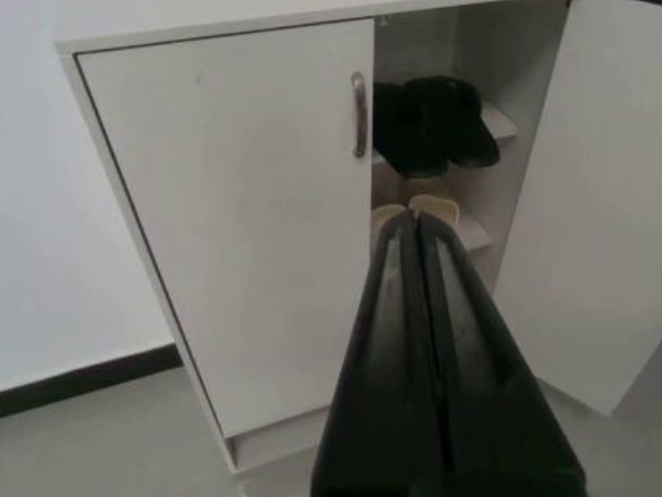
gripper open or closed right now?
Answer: Closed, or nearly so.
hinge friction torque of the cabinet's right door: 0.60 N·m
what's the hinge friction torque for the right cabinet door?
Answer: It's 0.60 N·m.
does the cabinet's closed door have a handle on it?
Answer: Yes, there's a curved metal handle on it.
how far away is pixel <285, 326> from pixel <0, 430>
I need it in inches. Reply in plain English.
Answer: That's roughly 23.8 in.
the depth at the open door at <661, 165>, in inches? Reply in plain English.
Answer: I'd estimate 19.4 in.
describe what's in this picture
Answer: A black gripper points toward a white cabinet with its right door open, showing dark items on an upper shelf and pale items on the shelf below.
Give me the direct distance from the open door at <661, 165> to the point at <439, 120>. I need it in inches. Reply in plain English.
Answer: approx 9.3 in
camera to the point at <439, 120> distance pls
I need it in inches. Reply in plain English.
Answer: It's about 23.3 in away.
